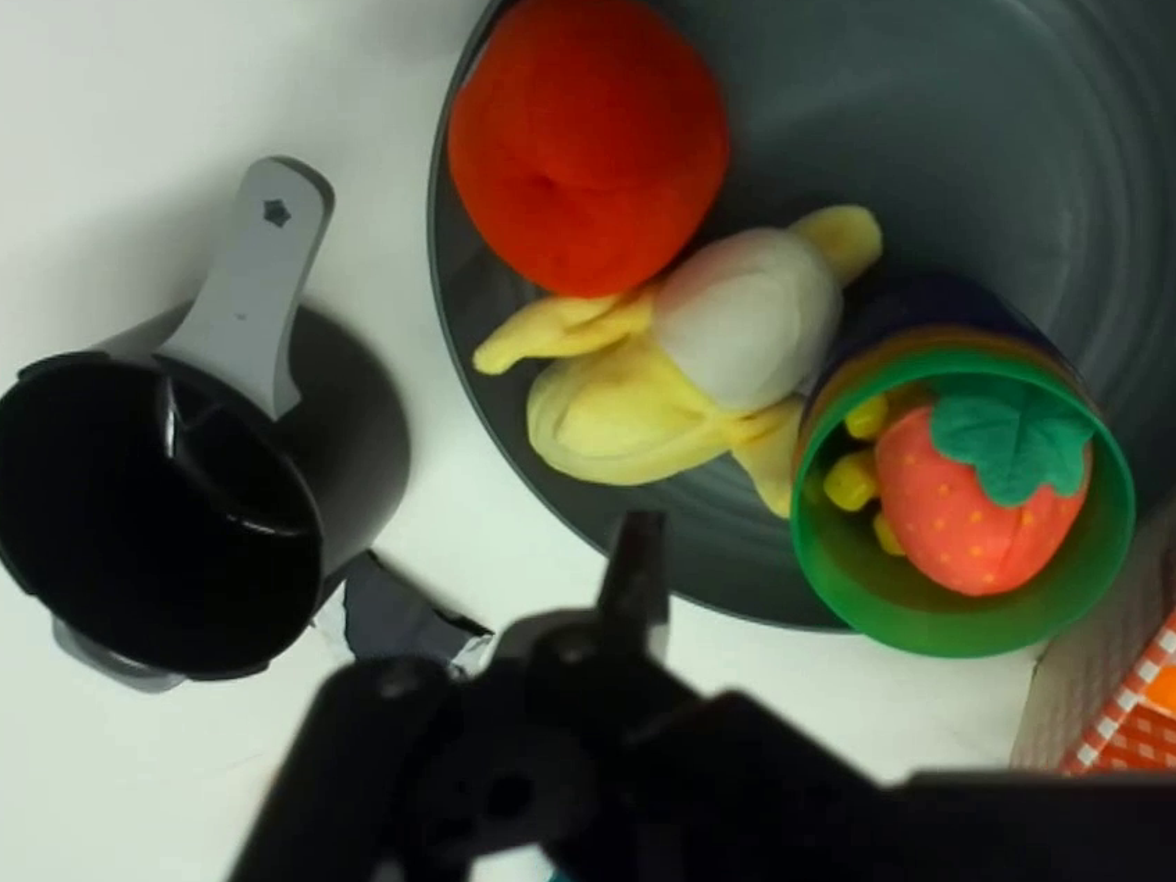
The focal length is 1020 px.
Is the red round toy seen at (590,142)'s width under 3 centimeters? (yes/no)
=> no
Tell me the distance from the camera to the green cup seen at (958,624). Reply in plain English.
=> The distance from the camera to the green cup seen at (958,624) is 25.7 centimeters.
Which is closest to the camera between the orange plushy seen at (975,525) and the yellow-white plushy seen at (682,357)? Reply in plain English.
=> Between the orange plushy seen at (975,525) and the yellow-white plushy seen at (682,357), the one closer to the camera is the orange plushy.
